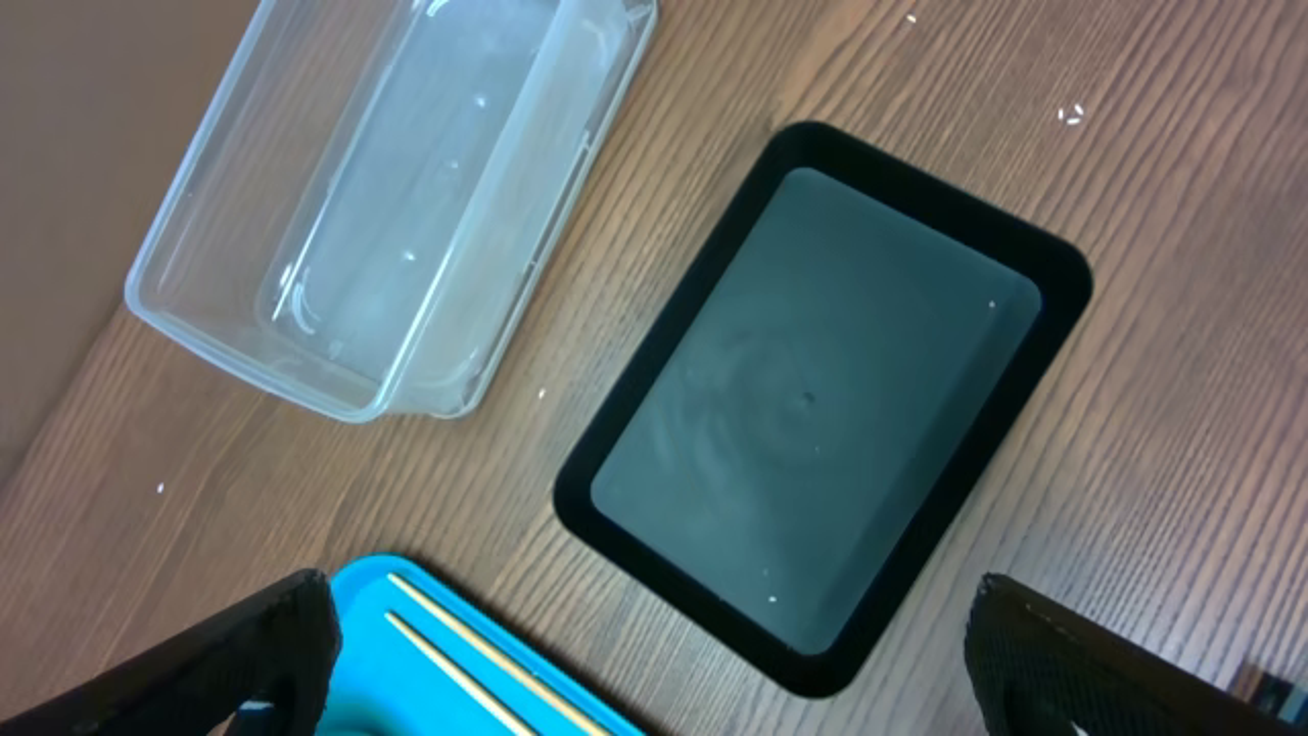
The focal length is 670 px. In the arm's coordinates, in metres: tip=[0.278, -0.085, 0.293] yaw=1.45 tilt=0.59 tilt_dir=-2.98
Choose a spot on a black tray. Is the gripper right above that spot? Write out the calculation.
Black tray: at (820, 409)
Spot straight below the gripper: (743, 494)
Offset right in the image: about 0.044 m
Offset up in the image: about 0.050 m
Image right, in the arm's axes = (cos(yaw), sin(yaw)) = (cos(1.45), sin(1.45)) = (0.121, 0.993)
Image up, in the arm's axes = (-sin(yaw), cos(yaw)) = (-0.993, 0.121)
Move = offset right * image right + offset up * image up = 0.044 * (0.121, 0.993) + 0.050 * (-0.993, 0.121) = (-0.044, 0.050) m
Target = tip + move = (0.278, -0.085) + (-0.044, 0.050) = (0.234, -0.035) m
Distance to move = sqrt((-0.044)^2 + 0.050^2) = 0.067 m
Lined up (within 0.02 m)? 0.067 >= 0.02, so no
